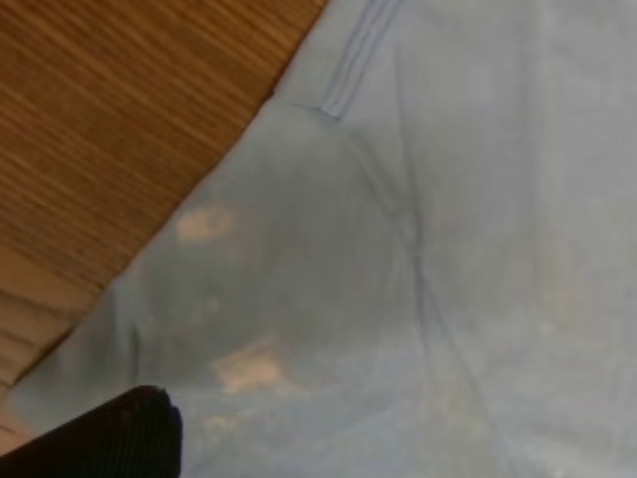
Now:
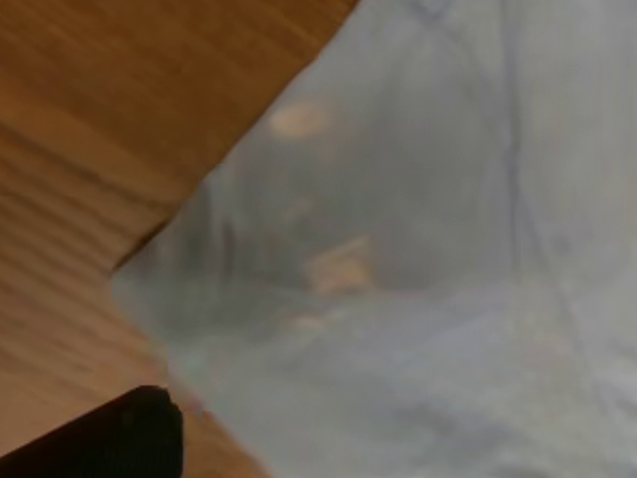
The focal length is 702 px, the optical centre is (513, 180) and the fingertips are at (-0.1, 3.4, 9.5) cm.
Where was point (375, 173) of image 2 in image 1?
[282, 270]
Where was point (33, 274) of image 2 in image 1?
out of view
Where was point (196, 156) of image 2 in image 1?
[102, 263]
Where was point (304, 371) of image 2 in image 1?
[216, 471]
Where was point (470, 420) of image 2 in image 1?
out of view
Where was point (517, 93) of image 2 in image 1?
[418, 188]
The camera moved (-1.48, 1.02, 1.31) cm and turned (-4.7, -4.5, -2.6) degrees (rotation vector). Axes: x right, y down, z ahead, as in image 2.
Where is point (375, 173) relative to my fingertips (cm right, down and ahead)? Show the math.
Same point in image 1: (282, 270)
Lens distortion: small
Corrected for the turn = (282, 270) rotated by (4.7, 4.5, 2.6) degrees = (341, 202)
Disparity in x = 341 - 375 = -34 px
Pixels from centre = 341 - 513 = -172 px
Depth = (focal length * move right - pixels from centre * move ahead) / disparity = (702 * (-1.48) - (-172) * 1.31) / (-34) = (-1038.96 - (-225.32)) / (-34) = -813.64 / (-34) = 23.9 cm
Right of the camera = (x - centre x) * depth / focal length = (375 - 513) * 23.9 / 702 = -4.7 cm
Down from the camera = (y - centre y) * depth / focal length = (173 - 180) * 23.9 / 702 = -0.2 cm
Offset = (right, down, depth) - fingertips = (-4.7, -0.2, 23.9) - (-0.1, 3.4, 9.5) = (-4.6, -3.6, 14.4) cm
Is that point where the fingertips would close? no
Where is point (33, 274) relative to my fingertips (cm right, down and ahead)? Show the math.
Same point in image 1: out of view, so can't triangulate
Depth by eye: about 22.4 cm
Right of the camera: about -15.5 cm
Down from the camera: about 3.1 cm
Offset = (right, down, depth) - fingertips = (-15.5, 3.1, 22.4) - (-0.1, 3.4, 9.5) = (-15.4, -0.3, 12.9) cm
Is that point where the fingertips would close? no
